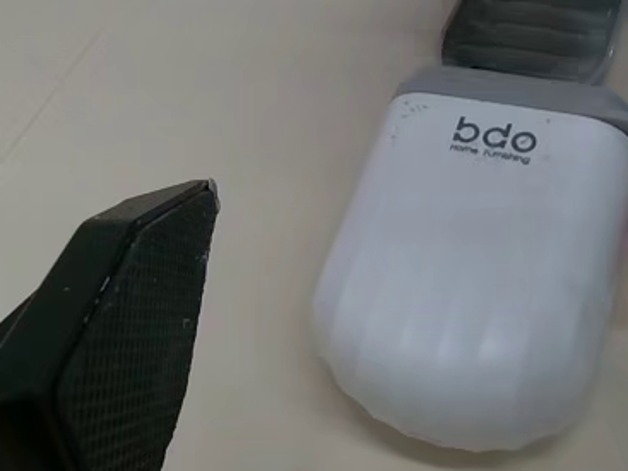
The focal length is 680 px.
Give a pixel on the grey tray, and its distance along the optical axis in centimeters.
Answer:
(529, 38), 18.9 centimeters

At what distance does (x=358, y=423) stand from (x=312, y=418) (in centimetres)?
1.0

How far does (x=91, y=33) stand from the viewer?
0.27 m

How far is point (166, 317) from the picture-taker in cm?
8.5

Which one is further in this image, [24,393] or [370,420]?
[370,420]

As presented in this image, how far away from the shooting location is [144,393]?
78mm

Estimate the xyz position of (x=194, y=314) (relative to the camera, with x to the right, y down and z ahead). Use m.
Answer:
(-0.016, 0.011, 0.096)

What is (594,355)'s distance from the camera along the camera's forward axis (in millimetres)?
127

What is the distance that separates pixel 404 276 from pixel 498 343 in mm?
22

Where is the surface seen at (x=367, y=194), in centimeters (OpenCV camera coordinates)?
(1.2, -0.9, 15.2)

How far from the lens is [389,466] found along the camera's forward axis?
0.15 m

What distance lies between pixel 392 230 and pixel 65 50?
0.18 meters

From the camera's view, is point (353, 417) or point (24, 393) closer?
point (24, 393)

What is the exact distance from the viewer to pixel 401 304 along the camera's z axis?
0.432ft

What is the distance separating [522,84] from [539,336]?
60mm

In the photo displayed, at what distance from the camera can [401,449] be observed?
0.15 m

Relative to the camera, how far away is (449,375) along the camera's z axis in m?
0.13

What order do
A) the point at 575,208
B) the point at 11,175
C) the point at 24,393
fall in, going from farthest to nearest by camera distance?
1. the point at 11,175
2. the point at 575,208
3. the point at 24,393
